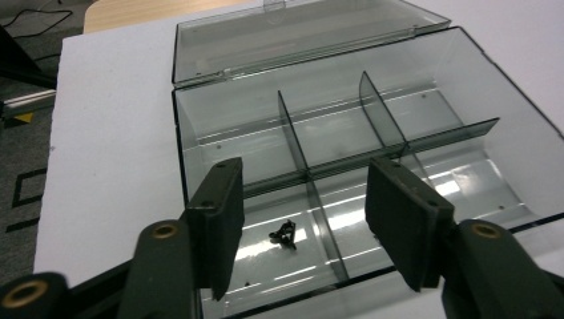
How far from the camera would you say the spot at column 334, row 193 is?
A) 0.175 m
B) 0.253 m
A)

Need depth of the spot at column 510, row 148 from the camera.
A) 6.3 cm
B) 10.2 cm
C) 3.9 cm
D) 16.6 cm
D)

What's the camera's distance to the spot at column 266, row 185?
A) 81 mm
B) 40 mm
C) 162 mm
C)

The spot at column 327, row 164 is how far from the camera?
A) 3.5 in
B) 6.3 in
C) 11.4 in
B)

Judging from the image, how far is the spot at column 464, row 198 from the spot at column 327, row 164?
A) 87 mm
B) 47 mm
A)

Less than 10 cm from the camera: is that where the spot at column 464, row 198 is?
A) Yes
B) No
B)

